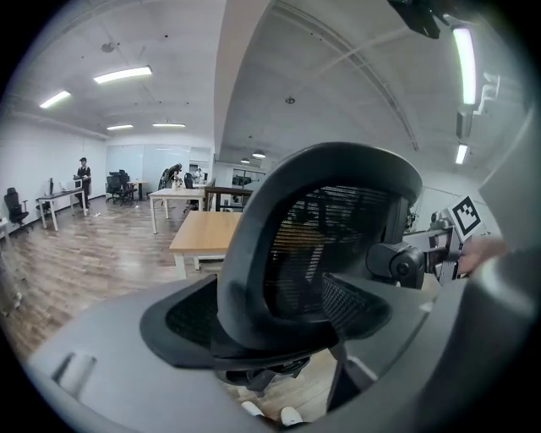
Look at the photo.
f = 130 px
Query: How far away from the viewer does the table seen at 202,233 sit? In meters, please. Use a full sentence.
Result: The camera is separated from the table seen at 202,233 by 0.87m.
Query: I'm checking: pixel 359,139 further than 9.8m from the camera? (Y/N)
Result: N
Query: quick check: pixel 300,114 or pixel 210,229 closer to cam? Use a full sentence.
Result: Depth-wise, of pixel 300,114 and pixel 210,229, the nearer is pixel 210,229.
Query: Camera-to-pixel 153,190 range? In meters, please. Use a full sentence.
Result: From where the picture was taken, pixel 153,190 is about 4.38m away.
Query: What's the depth of pixel 332,107 in this frame? In meters, please. Use a full sentence.
Result: The distance between the lens and pixel 332,107 is 2.67m.
Query: Work out how far pixel 157,218 is from the camera's viewpoint. In meters, please. Use a full sentence.
Result: The camera sees pixel 157,218 at a depth of 2.70m.
Query: How far is pixel 219,139 from me, looking through this camera? In meters, please. Use a full sentence.
Result: The distance between the camera and pixel 219,139 comes out to 3.08m.
Query: In the actual world, pixel 332,107 is how far from the table seen at 202,233? In meters, please. Use a full sentence.
Result: A string stretched from pixel 332,107 to the table seen at 202,233 would measure 4.17m.
